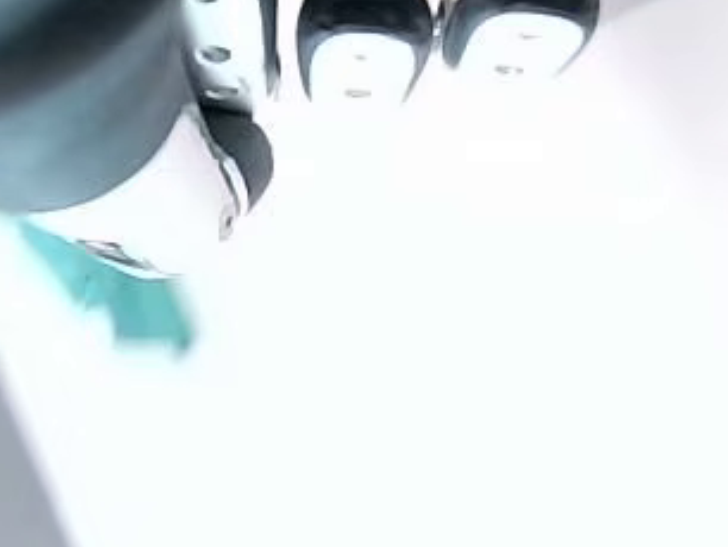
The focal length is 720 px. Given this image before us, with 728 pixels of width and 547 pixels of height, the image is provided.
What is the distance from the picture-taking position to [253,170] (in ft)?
0.487

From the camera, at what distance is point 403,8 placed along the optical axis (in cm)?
11.3

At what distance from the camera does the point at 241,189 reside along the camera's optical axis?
0.143 m

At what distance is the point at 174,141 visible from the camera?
11.1cm

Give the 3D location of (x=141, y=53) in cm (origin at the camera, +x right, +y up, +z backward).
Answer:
(-2.3, 2.2, -6.9)

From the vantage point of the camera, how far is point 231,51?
0.404 ft

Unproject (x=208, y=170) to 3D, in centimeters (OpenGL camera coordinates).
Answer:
(-2.8, 1.9, -12.6)

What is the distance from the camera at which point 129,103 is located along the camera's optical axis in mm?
74

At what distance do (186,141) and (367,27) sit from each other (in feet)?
0.115

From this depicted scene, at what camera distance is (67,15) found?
0.059 metres

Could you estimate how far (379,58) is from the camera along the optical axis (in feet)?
0.377

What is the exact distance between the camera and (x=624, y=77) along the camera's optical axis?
200 millimetres

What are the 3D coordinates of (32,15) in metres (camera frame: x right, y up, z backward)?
(-0.028, 0.022, -0.056)
